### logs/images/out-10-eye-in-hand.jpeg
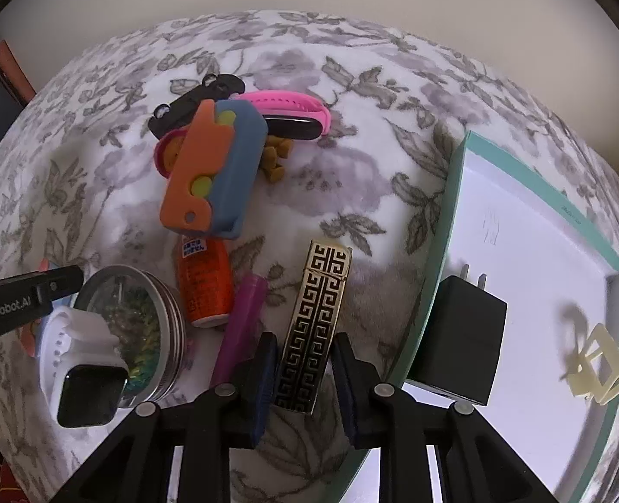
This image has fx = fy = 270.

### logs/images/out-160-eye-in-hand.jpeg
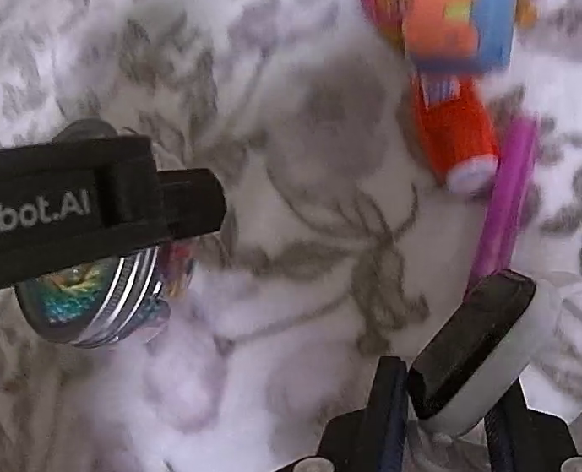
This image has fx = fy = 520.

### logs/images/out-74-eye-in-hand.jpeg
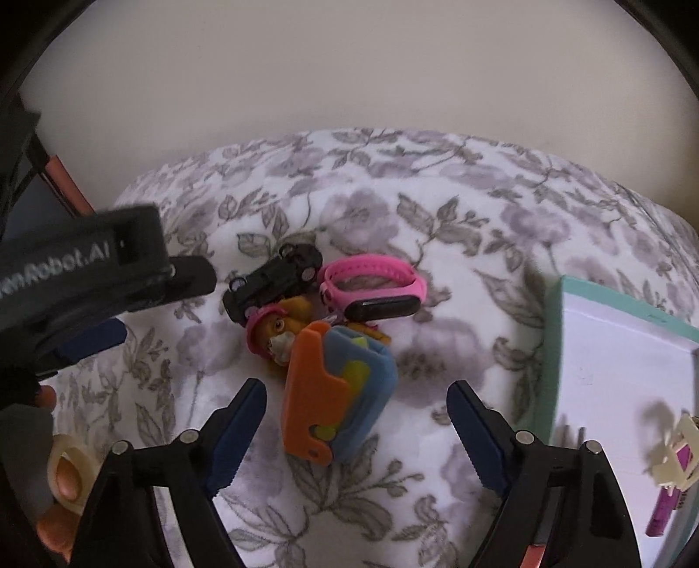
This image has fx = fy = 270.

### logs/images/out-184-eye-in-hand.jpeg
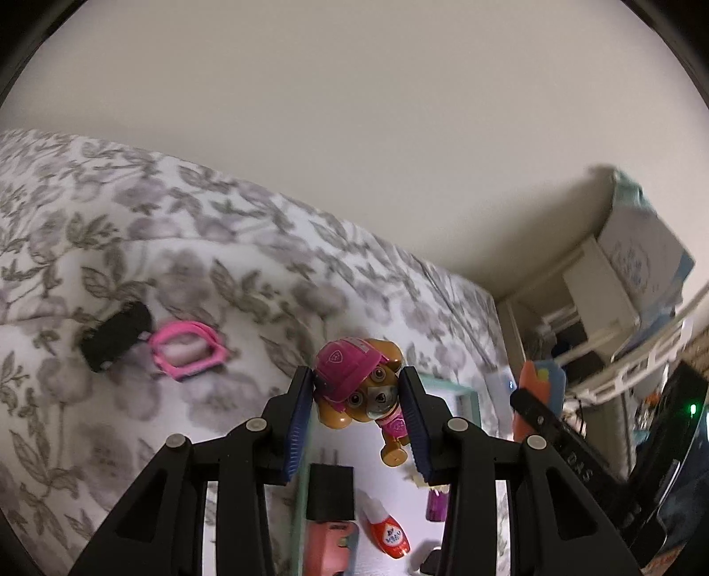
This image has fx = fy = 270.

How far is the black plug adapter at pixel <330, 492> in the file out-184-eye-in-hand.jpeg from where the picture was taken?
18.0 cm

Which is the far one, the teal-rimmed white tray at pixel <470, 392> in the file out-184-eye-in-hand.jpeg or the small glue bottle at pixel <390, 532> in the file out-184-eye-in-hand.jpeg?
the teal-rimmed white tray

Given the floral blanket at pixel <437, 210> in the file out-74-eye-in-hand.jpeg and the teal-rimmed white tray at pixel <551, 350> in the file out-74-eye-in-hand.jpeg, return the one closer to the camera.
the teal-rimmed white tray

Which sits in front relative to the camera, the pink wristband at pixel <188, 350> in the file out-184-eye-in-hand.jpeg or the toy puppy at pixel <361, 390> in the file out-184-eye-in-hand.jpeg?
the toy puppy

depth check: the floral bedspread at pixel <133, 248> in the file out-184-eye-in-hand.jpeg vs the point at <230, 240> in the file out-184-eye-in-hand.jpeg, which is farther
the point at <230, 240> in the file out-184-eye-in-hand.jpeg

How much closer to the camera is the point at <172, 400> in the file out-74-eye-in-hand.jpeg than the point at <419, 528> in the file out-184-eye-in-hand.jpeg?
5.2 cm

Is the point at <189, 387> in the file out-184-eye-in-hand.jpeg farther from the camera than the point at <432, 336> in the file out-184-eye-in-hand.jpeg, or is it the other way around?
the point at <432, 336> in the file out-184-eye-in-hand.jpeg

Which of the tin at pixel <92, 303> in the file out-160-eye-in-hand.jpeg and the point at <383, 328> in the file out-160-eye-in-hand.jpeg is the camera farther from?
the point at <383, 328> in the file out-160-eye-in-hand.jpeg

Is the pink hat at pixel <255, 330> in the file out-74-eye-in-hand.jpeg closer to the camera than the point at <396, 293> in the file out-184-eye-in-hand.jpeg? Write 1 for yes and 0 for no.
1

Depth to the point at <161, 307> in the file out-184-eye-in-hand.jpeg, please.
20.6 cm

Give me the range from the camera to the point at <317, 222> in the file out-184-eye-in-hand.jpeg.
37.0 cm

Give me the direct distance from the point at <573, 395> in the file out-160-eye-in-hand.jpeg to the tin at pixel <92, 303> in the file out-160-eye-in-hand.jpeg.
14.8 cm

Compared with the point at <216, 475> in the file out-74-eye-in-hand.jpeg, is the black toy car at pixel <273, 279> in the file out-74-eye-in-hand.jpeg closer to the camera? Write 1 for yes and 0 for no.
0

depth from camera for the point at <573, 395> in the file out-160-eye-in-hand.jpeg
14.3 cm

